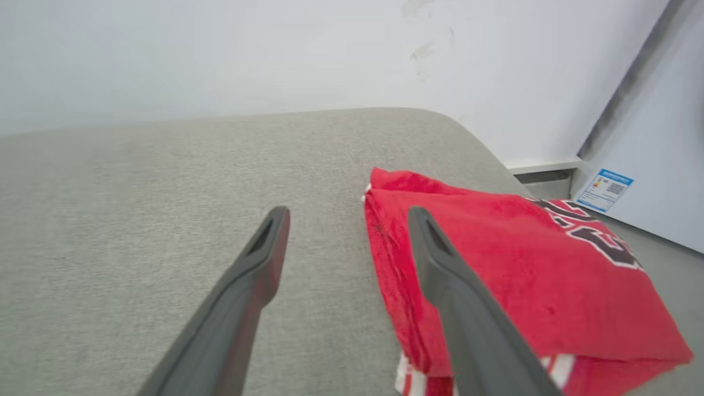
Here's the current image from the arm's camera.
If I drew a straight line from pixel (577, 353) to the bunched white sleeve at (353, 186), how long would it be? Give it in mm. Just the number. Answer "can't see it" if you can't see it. can't see it
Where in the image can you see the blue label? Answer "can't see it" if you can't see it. (605, 189)
